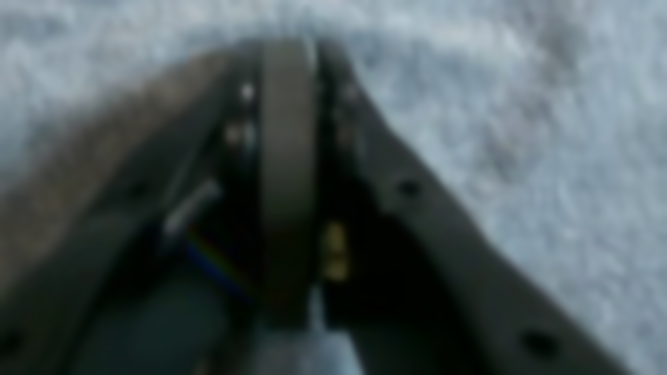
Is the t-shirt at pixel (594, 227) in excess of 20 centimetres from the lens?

No.

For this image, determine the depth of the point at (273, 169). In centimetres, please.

10 centimetres.

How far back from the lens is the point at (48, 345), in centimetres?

6 centimetres.

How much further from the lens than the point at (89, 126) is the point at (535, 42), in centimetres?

2 centimetres.

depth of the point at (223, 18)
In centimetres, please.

13 centimetres.

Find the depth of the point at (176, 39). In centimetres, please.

13 centimetres.

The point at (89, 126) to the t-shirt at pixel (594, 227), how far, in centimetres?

10 centimetres.

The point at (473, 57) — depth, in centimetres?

14 centimetres.

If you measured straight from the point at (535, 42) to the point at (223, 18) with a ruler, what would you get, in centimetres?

6 centimetres.

